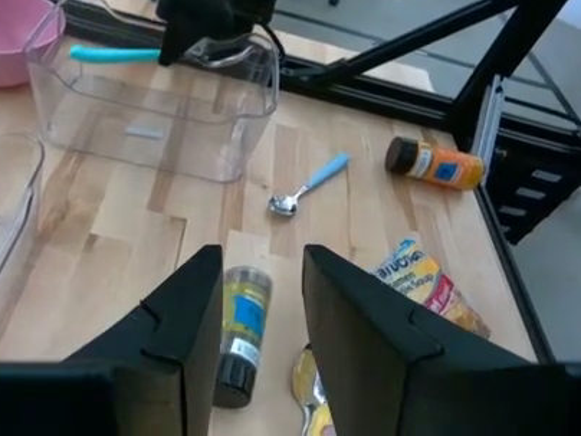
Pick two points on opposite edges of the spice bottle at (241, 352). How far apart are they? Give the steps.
Actual span ≈ 10.9 cm
Edge pixels: (237, 407), (248, 267)
Apparent span = √((248 − 237)² + (407 − 267)²) = 140 px
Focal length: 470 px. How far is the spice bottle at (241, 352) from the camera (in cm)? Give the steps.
Distance from the camera = focal length × actual span / apparent span = 470 × 10.9 / 140 = 36.6 cm
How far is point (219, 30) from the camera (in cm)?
37.8
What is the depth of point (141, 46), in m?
0.666
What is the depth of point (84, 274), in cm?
40.7
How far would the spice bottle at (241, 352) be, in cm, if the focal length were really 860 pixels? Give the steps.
Distance from the camera = focal length × actual span / apparent span = 860 × 10.9 / 140 = 67.0 cm
